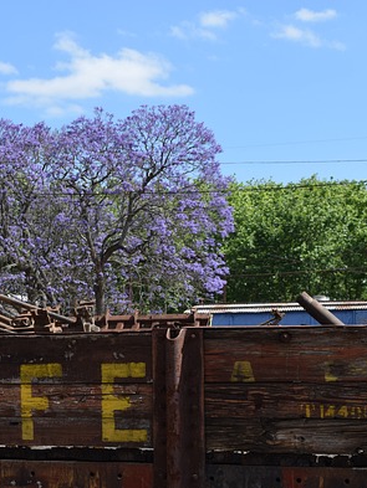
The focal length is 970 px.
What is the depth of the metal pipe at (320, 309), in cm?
491.0
